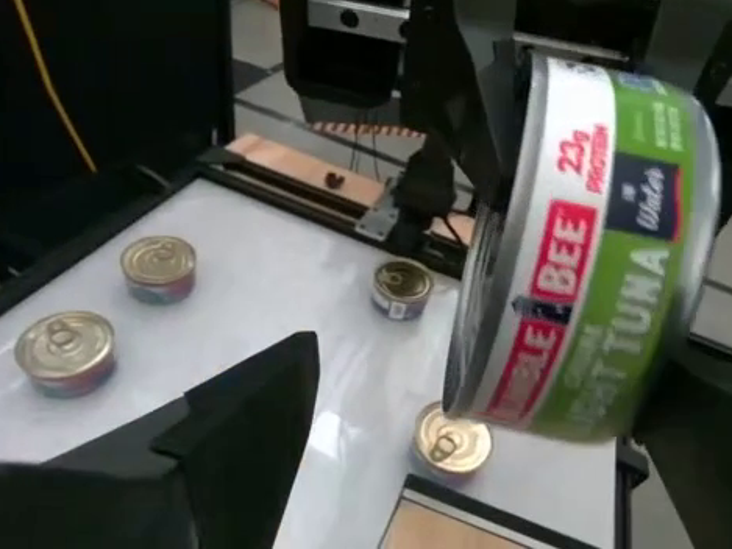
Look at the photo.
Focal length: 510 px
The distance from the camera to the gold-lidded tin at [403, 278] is 71.5 cm.
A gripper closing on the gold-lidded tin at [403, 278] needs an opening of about 8.1 cm.
